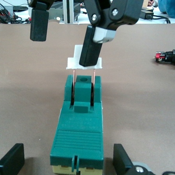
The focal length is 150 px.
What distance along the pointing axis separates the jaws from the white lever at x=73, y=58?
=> 1.0 inches
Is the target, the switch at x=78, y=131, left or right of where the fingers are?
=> right
